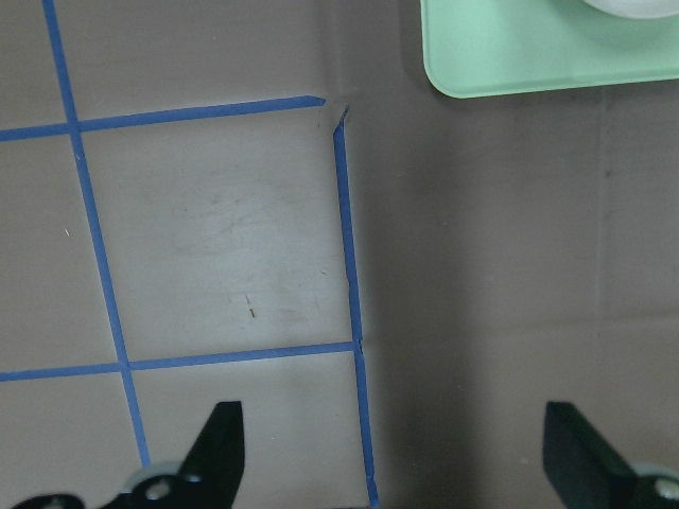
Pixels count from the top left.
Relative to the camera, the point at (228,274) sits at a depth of 47.2cm.
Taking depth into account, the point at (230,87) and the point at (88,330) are 27.3cm apart.
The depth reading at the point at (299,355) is 48.9cm.
